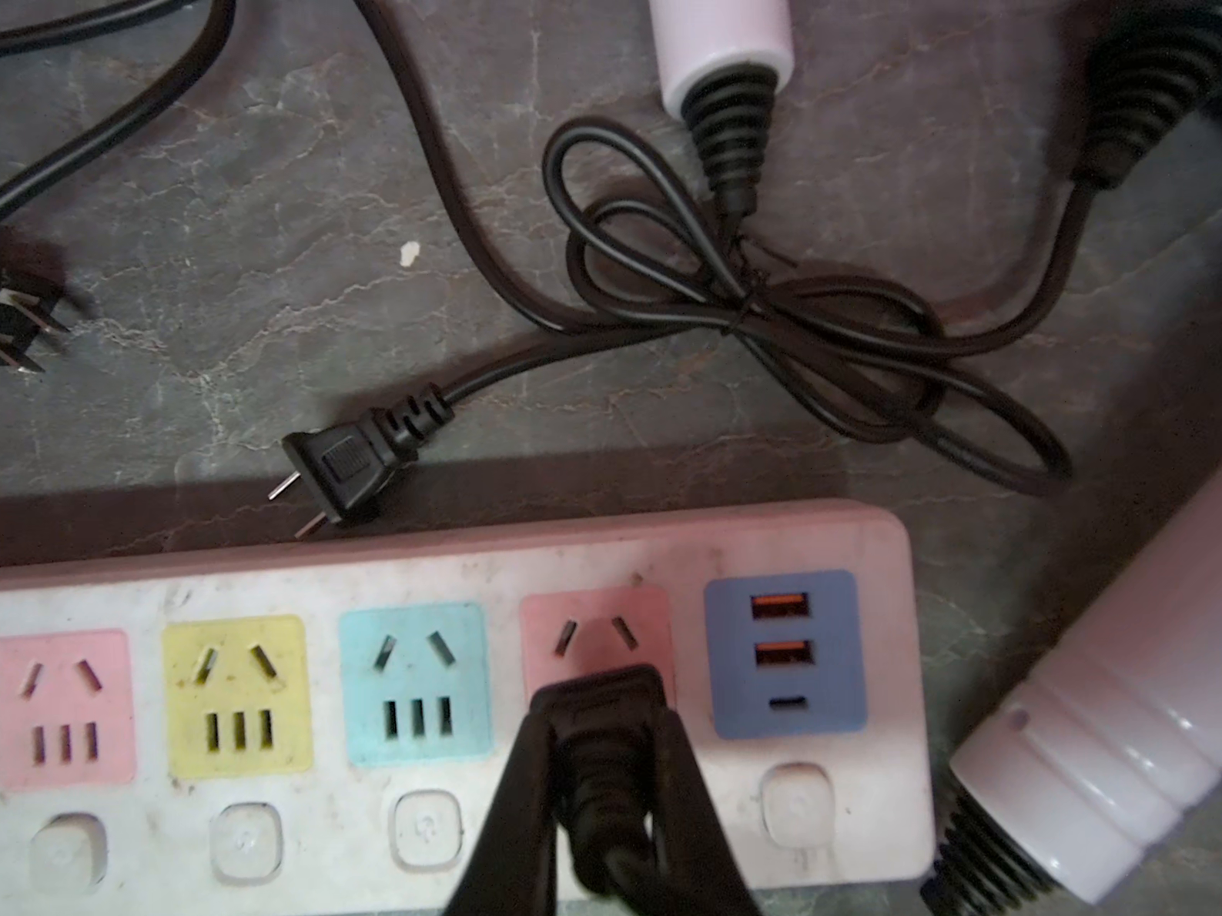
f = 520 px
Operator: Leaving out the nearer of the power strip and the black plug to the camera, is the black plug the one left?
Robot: No
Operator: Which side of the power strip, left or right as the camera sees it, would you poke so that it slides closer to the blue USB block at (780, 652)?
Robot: Left
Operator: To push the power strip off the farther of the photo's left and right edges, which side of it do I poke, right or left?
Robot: Left
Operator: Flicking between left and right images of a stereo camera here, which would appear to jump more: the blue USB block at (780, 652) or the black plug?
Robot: The black plug
